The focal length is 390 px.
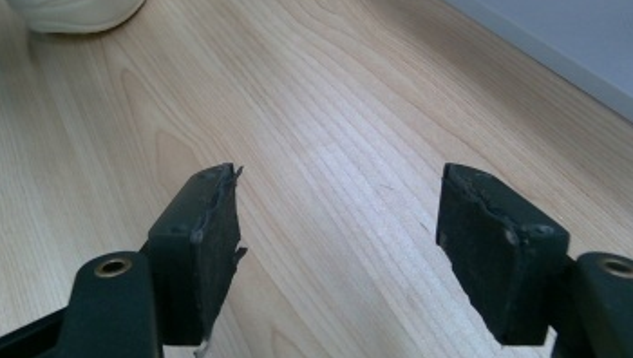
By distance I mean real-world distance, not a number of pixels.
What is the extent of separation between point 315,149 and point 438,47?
9.4cm

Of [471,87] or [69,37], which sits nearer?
[471,87]

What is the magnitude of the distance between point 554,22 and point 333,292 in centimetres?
18.5

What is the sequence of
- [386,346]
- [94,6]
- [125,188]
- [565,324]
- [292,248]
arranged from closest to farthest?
[565,324] < [386,346] < [292,248] < [125,188] < [94,6]

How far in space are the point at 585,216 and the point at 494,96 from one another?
7.2cm

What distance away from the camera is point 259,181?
0.654 ft

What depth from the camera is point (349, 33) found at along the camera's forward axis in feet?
0.776

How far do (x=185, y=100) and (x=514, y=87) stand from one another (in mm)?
182

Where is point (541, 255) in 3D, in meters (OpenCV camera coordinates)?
(0.039, 0.013, 0.069)

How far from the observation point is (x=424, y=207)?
18.4 cm

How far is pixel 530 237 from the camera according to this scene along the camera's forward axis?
0.227ft

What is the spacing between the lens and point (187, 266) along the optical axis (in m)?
0.071

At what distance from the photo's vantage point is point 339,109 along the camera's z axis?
0.213 m

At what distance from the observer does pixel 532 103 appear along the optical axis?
20.2cm

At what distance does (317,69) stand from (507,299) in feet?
0.587

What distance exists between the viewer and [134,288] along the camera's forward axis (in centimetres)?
6.5

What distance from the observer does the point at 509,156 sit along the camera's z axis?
0.625 feet

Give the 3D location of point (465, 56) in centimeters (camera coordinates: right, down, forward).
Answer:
(8.3, -6.8, 22.0)

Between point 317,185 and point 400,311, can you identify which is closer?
point 400,311

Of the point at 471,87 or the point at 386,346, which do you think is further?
the point at 471,87

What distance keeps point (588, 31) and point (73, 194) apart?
11.36 inches

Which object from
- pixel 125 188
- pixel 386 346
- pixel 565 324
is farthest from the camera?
pixel 125 188

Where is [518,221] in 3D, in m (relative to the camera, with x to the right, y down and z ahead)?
(0.037, 0.008, 0.073)
